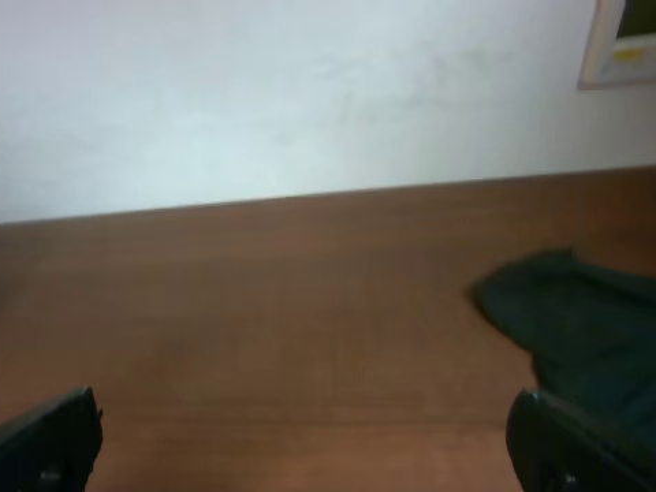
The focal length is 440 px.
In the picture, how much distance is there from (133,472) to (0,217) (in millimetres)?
605

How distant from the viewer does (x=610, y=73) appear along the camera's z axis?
0.61 metres

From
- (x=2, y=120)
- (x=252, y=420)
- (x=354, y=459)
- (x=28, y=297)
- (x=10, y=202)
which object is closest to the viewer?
(x=354, y=459)

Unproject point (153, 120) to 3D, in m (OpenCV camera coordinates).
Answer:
(-0.260, -0.186, 0.645)

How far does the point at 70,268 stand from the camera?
62.5 cm

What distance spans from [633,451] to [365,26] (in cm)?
59.7

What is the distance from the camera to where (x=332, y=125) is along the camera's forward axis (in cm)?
65.4

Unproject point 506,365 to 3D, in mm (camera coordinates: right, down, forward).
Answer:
(170, 115, 434)

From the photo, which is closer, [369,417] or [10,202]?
[369,417]

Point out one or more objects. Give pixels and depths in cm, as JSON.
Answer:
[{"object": "pale wall", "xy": [280, 96], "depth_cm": 62.7}]

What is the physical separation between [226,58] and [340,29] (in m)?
0.16

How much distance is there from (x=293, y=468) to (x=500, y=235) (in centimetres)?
39.1

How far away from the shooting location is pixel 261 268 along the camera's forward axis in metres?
0.58

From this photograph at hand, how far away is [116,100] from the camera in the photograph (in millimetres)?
626

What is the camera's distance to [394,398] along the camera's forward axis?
0.41 meters

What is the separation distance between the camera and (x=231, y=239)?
642mm

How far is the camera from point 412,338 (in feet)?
1.54

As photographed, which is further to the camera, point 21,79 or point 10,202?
point 10,202
